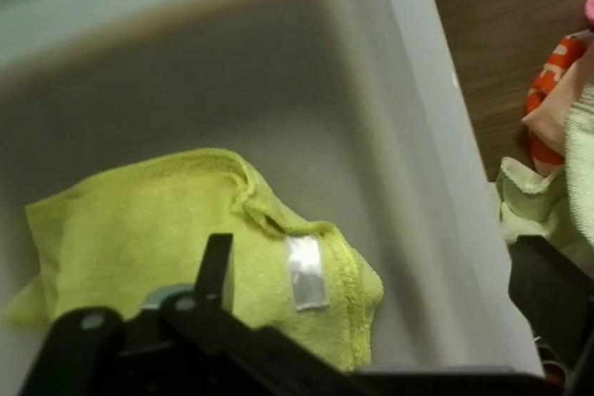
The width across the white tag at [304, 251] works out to 0.017 m.
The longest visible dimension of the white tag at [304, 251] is 0.035 m.
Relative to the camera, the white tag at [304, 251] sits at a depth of 0.259 m.
